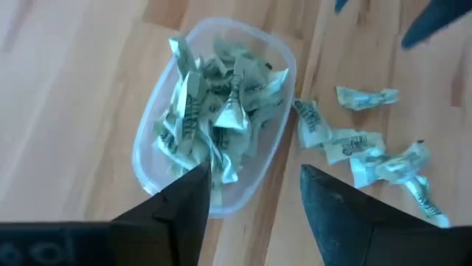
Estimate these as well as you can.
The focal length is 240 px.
### Are the gripper fingertips closer than 8 centimeters to the container at x=151, y=162? Return a boolean.
False

